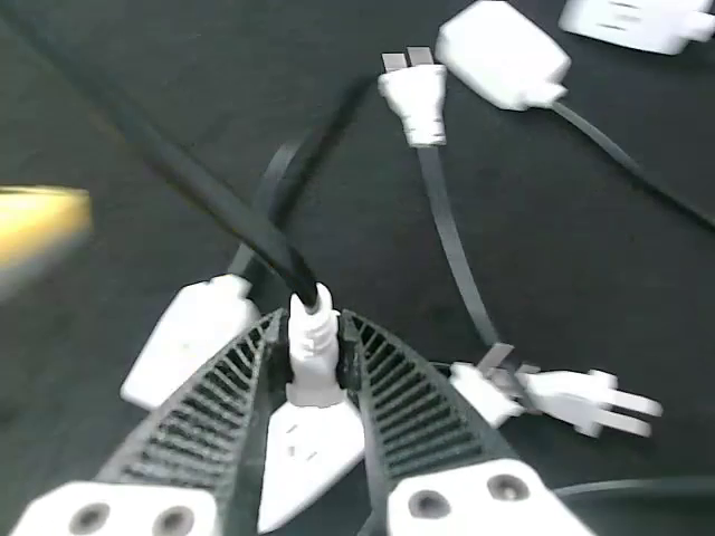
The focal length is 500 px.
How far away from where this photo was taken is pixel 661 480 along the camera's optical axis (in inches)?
6.93

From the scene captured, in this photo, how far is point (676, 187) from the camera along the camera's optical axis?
0.717 ft

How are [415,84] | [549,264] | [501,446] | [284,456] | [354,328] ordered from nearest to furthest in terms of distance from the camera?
[501,446] < [354,328] < [284,456] < [549,264] < [415,84]

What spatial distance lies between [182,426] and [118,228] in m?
0.175

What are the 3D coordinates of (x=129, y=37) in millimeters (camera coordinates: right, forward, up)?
(-137, 291, 133)

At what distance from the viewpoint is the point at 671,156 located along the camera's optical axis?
0.224 metres

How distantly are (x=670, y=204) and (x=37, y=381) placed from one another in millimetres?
281

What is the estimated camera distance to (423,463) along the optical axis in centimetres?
8.5

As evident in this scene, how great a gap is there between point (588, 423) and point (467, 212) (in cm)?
9.8

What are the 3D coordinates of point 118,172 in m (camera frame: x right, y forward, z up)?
(-0.122, 0.247, 0.047)

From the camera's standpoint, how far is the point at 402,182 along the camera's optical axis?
236 mm

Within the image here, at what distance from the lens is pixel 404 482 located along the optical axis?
0.261ft

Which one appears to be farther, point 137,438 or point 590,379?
point 590,379

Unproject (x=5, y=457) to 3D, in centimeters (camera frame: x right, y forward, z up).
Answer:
(-14.9, 20.5, -7.7)

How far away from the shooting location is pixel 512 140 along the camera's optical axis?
238 mm

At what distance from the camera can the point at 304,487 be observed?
0.566ft

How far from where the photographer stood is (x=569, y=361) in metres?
0.196

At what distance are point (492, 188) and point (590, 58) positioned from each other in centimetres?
8.8

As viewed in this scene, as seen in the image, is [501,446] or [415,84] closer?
[501,446]

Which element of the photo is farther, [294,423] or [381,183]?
[381,183]

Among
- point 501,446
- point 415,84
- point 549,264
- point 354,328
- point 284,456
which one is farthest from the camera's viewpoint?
point 415,84

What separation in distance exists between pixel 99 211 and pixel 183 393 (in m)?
0.177

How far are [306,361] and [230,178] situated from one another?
0.147 meters
